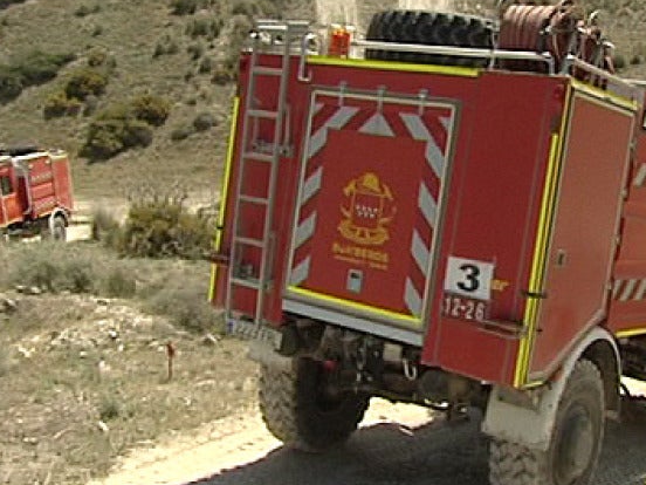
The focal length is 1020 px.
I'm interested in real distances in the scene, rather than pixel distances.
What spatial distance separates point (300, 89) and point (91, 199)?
1007 inches

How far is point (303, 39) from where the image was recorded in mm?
6529

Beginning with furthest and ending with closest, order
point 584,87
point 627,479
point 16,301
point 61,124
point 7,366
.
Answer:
point 61,124 > point 16,301 > point 7,366 > point 627,479 > point 584,87

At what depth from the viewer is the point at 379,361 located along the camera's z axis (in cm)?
664

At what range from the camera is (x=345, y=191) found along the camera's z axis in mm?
6366

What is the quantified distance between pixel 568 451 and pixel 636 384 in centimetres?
504

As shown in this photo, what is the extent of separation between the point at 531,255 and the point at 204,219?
13.2 metres

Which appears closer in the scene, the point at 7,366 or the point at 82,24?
the point at 7,366

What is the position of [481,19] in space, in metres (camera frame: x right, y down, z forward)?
(1.08, -1.52, 6.90)

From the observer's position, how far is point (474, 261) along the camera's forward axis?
5911 mm

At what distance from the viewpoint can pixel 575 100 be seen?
575 cm

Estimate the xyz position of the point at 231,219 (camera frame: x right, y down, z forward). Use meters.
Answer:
(-0.61, -0.15, 6.86)

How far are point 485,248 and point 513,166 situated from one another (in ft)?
1.64

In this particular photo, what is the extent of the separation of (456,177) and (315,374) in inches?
94.6

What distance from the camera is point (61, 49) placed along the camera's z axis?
43.4 meters

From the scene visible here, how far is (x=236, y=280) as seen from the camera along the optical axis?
22.2 ft

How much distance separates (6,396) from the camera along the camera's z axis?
9114 mm

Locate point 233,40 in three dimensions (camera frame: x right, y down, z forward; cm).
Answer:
(-367, -831, 4198)

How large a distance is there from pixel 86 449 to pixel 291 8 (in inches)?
1540

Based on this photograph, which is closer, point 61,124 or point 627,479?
point 627,479

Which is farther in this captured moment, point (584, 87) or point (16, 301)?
point (16, 301)

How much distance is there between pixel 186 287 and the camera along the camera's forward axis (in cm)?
1265

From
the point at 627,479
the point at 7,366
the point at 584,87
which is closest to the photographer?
the point at 584,87
